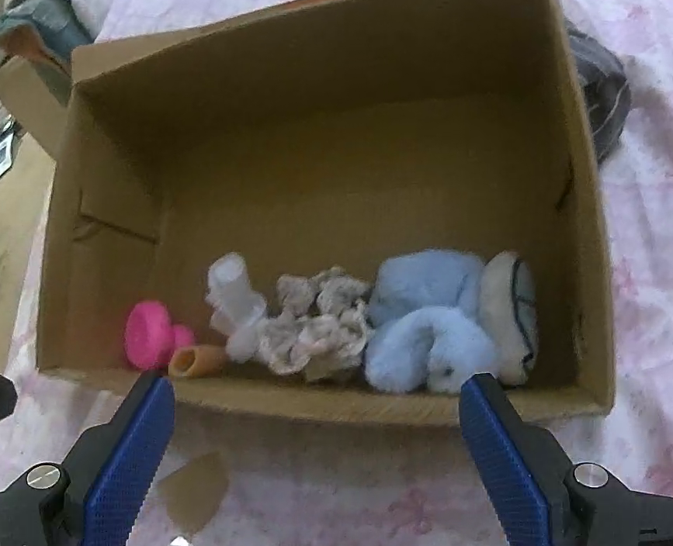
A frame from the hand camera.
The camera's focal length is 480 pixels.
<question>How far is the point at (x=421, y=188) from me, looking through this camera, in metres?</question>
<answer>~0.273 m.</answer>
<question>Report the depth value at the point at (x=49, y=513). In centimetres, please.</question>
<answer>~6.4 cm.</answer>
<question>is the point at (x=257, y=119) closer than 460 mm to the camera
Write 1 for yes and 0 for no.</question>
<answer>1</answer>
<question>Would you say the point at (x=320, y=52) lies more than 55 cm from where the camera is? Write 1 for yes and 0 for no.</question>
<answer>0</answer>
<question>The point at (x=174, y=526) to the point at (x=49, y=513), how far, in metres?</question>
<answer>~0.206 m.</answer>
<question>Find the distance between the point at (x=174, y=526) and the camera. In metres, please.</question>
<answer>~0.237 m.</answer>
